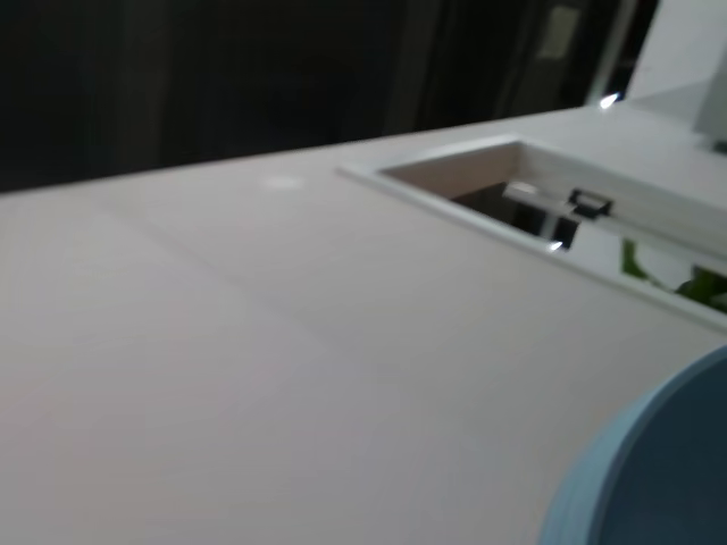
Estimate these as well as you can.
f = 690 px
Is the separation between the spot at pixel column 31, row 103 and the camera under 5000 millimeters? Yes.
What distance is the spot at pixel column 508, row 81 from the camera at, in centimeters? Estimated at 571 centimeters.
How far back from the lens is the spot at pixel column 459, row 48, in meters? It's 5.08 meters away.
